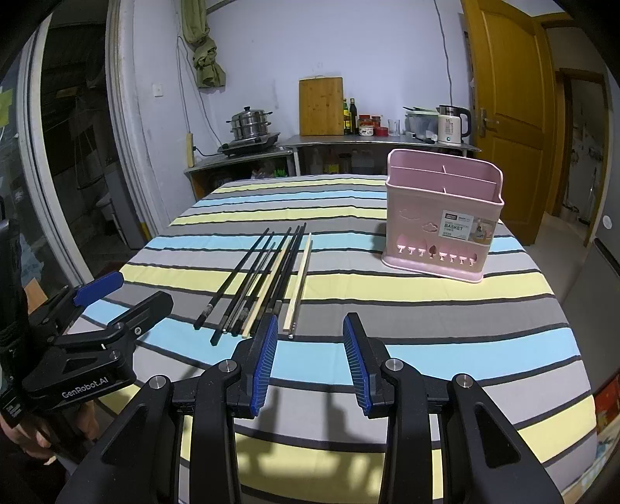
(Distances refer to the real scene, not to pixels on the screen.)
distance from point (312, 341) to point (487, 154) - 159cm.
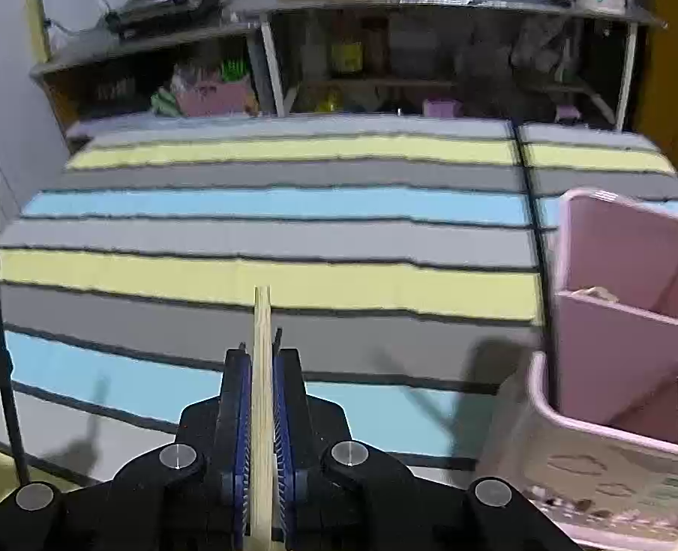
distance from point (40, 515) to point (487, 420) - 25cm.
